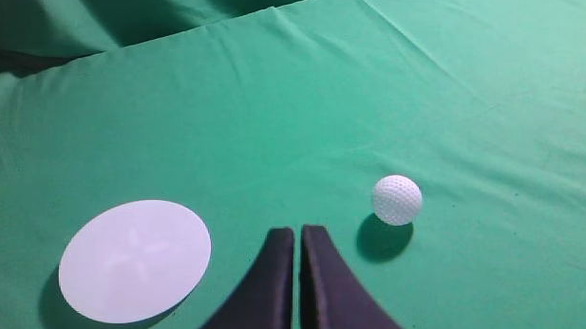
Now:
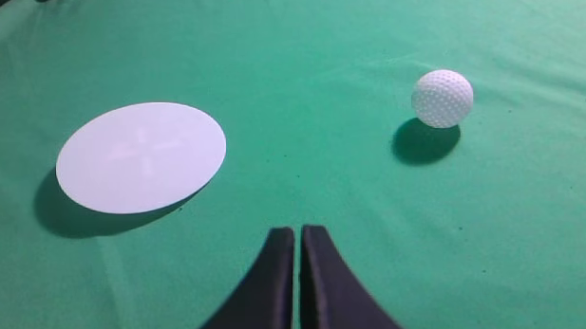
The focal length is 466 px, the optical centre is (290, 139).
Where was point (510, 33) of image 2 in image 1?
[454, 122]
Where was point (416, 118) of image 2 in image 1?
[375, 214]
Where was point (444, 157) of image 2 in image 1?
[400, 254]
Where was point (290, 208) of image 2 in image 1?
hidden
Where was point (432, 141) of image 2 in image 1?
[390, 237]
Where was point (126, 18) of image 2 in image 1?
[107, 99]
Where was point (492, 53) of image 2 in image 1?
[439, 143]
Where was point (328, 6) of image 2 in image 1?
[295, 87]
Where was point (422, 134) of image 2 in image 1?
[381, 229]
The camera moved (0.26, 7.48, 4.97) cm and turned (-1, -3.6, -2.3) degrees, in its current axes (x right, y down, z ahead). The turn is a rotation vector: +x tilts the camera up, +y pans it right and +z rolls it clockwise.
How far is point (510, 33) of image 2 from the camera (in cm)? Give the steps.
Same point in image 1: (454, 122)
Lens distortion: small
Without the rotation = (454, 122) rotated by (1, 3.6, 2.3) degrees = (489, 121)
Shift in y = 121 - 33 = 88 px
Pixels from centre = 121 - 139 = -18 px
Depth = (focal length * move down - pixels from centre * move ahead) / shift = (466 * 7.48 - (-18) * 4.97) / 88 = (3485.68 - (-89.46)) / 88 = 3575.14 / 88 = 40.6 cm
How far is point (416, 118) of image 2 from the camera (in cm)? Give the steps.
Same point in image 1: (375, 214)
Lens distortion: small
Without the rotation = (375, 214) rotated by (1, 3.6, 2.3) degrees = (402, 211)
Shift in y = 211 - 118 = 93 px
Pixels from centre = 211 - 139 = 72 px
Depth = (focal length * move down - pixels from centre * move ahead) / shift = (466 * 7.48 - 72 * 4.97) / 93 = (3485.68 - 357.84) / 93 = 3127.84 / 93 = 33.6 cm
